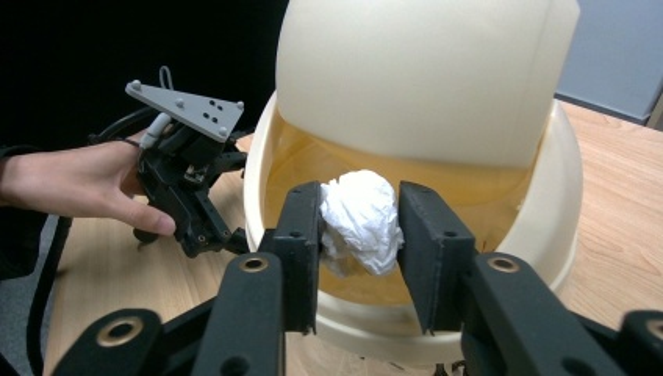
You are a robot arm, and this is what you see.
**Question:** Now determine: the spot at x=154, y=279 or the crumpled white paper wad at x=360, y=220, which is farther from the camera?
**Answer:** the spot at x=154, y=279

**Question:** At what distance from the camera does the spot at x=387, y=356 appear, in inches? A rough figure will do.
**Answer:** 4 inches

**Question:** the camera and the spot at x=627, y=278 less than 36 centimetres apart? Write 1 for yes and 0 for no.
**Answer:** 1

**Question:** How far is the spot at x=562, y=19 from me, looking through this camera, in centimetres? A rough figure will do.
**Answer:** 8 centimetres

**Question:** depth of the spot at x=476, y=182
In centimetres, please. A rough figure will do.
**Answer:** 9 centimetres

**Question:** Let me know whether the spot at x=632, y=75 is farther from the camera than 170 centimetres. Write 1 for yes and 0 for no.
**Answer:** 0

